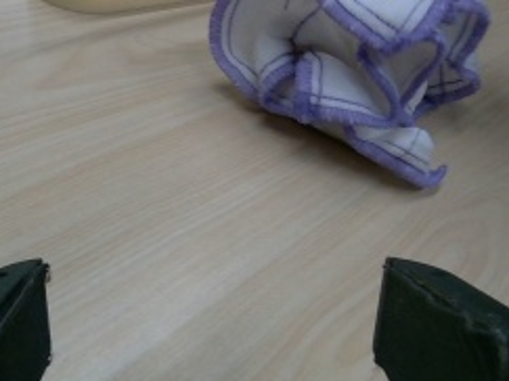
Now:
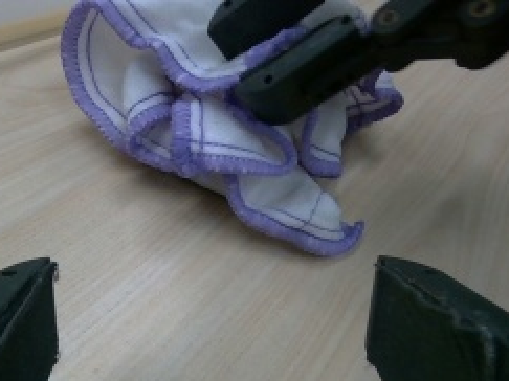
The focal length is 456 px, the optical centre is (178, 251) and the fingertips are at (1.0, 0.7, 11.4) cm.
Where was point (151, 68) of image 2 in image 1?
[279, 32]
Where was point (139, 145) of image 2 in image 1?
[269, 99]
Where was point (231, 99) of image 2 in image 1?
[362, 53]
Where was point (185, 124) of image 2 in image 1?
[307, 80]
